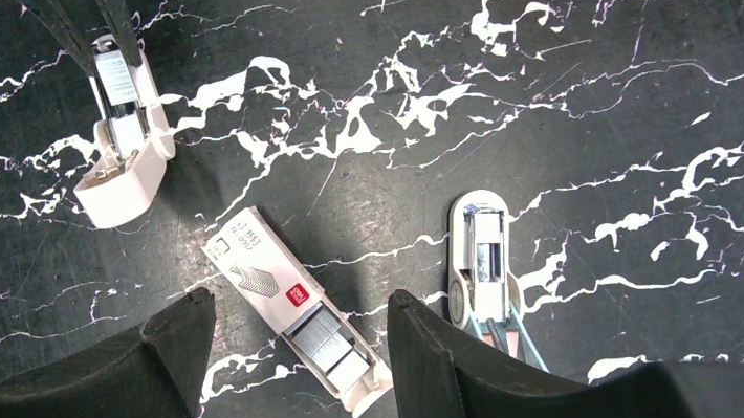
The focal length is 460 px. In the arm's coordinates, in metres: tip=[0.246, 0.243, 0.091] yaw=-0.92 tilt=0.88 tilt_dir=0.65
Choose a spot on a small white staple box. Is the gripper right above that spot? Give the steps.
Small white staple box: at (254, 260)
Spot straight below the gripper: (302, 284)
Error right in the image ≈ -0.022 m
Error up in the image ≈ 0.011 m
Image right, in the arm's axes = (cos(yaw), sin(yaw)) = (cos(-0.92), sin(-0.92)) = (0.606, -0.796)
Image up, in the arm's axes = (-sin(yaw), cos(yaw)) = (0.796, 0.606)
Move = error right × image right + error up × image up = -0.022 × (0.606, -0.796) + 0.011 × (0.796, 0.606) = (-0.005, 0.024) m
New position = tip + move = (0.246, 0.243) + (-0.005, 0.024) = (0.241, 0.267) m
Distance to move = √((-0.005)² + 0.024²) = 0.025 m
Lined up (within 0.02 m)? 0.025 ≥ 0.02, so no
